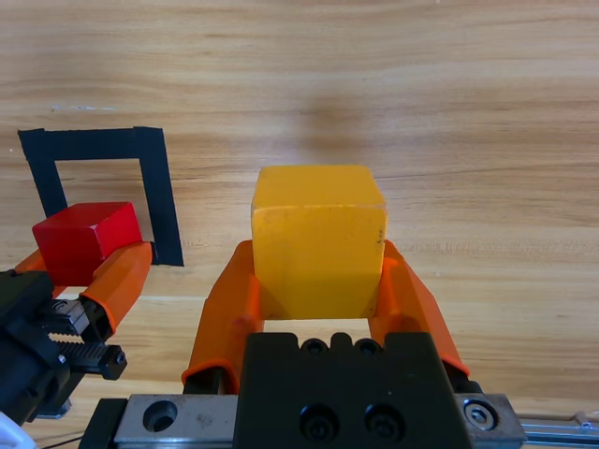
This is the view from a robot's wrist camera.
the small matte yellow cube located at (318, 239) range from camera (cm) = 10.9
straight-line distance pixel (438, 109) to the small matte yellow cube located at (318, 239) (cm) = 15.5
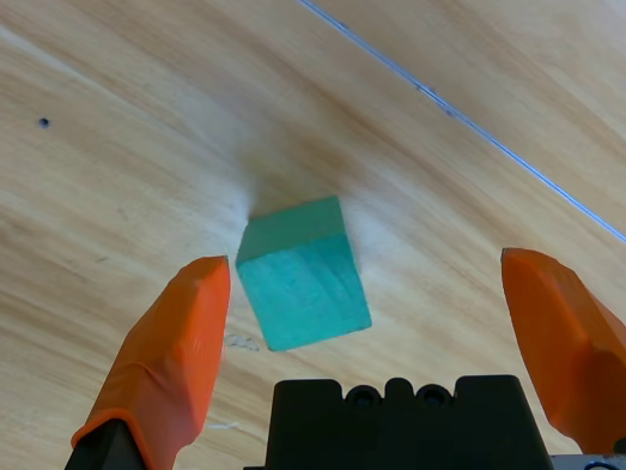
the green cube located at (305, 273) range from camera (cm) = 16.5
straight-line distance the green cube located at (305, 273) to pixel (421, 89) (cm) = 8.4
